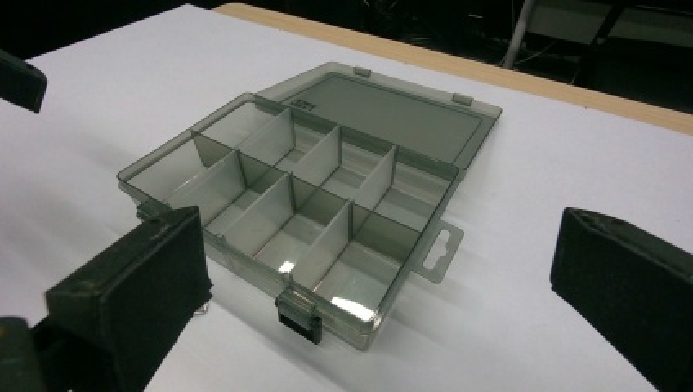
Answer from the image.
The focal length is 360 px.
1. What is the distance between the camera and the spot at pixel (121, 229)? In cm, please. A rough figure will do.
Roughly 26 centimetres
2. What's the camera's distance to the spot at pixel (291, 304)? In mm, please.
Roughly 181 millimetres
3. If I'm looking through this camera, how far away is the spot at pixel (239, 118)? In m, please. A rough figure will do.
Roughly 0.31 metres
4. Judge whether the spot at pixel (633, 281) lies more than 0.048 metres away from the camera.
Yes
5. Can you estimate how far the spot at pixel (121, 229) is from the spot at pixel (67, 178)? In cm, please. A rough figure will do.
Roughly 9 centimetres
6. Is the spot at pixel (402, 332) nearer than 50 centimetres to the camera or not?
Yes
